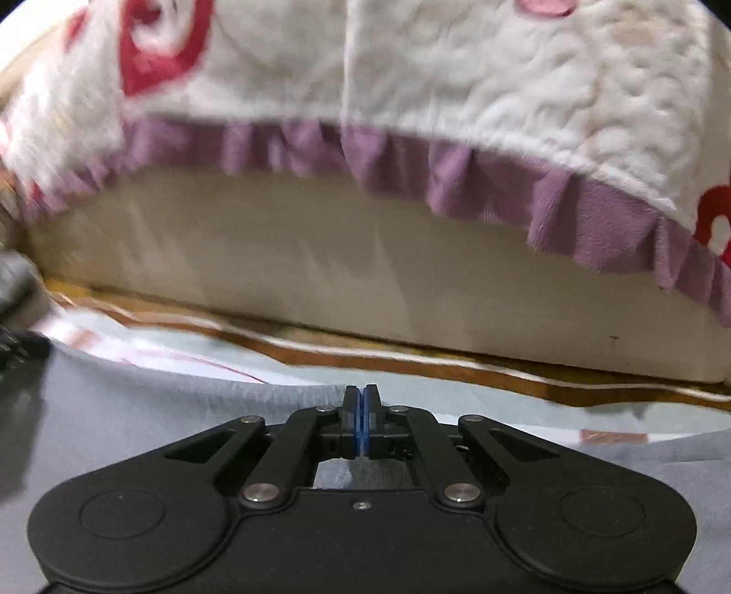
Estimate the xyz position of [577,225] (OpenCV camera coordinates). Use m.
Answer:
(0.113, -0.047, 0.146)

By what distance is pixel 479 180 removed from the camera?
0.565 feet

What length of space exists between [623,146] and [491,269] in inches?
5.37

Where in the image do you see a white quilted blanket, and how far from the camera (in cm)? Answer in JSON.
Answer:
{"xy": [503, 69], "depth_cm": 13.6}

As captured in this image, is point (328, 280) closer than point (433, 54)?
No

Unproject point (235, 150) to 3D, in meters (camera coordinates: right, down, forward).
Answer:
(-0.101, -0.133, 0.233)

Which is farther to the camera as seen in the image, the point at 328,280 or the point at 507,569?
the point at 328,280

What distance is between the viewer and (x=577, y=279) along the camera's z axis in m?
0.21

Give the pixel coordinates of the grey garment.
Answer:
(183, 411)

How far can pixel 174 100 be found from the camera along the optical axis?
20.5cm

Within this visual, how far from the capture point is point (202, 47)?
0.626ft

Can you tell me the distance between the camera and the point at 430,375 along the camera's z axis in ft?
0.90

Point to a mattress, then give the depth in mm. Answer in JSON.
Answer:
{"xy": [366, 270], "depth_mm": 278}

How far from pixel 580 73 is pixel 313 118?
176 mm

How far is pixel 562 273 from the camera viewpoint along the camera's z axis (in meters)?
0.22

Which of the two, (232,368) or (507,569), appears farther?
(232,368)

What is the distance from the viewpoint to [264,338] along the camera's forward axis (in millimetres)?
331

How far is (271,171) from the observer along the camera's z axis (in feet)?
0.83

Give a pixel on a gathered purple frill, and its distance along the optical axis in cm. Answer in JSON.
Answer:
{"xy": [457, 178], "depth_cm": 17.9}

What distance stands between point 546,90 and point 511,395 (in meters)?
0.22
